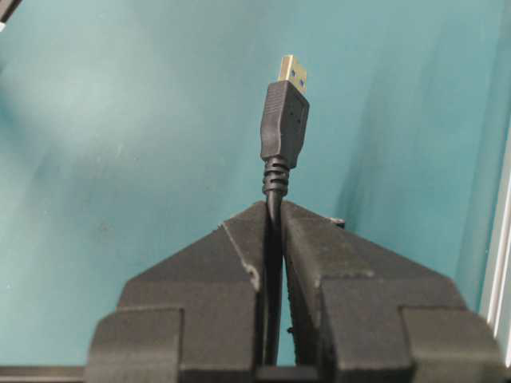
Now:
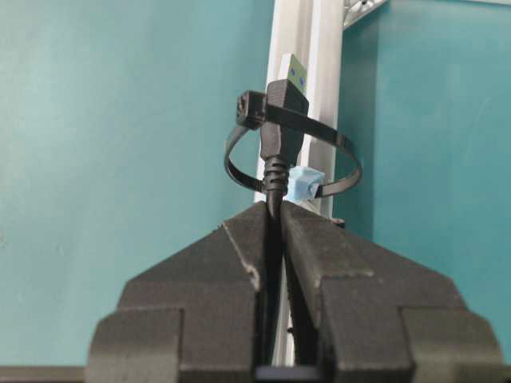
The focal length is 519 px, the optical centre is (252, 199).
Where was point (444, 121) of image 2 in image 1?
out of view
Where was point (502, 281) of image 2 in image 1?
out of view
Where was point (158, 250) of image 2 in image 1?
hidden
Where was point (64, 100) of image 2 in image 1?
hidden
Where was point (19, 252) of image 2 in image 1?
hidden
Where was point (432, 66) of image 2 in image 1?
out of view
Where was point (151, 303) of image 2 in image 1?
on the gripper
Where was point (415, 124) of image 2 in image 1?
out of view
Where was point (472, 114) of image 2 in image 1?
out of view
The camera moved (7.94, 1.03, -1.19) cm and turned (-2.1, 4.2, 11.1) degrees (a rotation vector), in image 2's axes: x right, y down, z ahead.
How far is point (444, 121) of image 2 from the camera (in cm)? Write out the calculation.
Same point in image 1: out of view, so can't triangulate
Depth by eye: about 23.1 cm
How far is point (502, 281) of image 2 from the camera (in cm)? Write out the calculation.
Same point in image 1: out of view, so can't triangulate
Depth by eye: about 20.9 cm
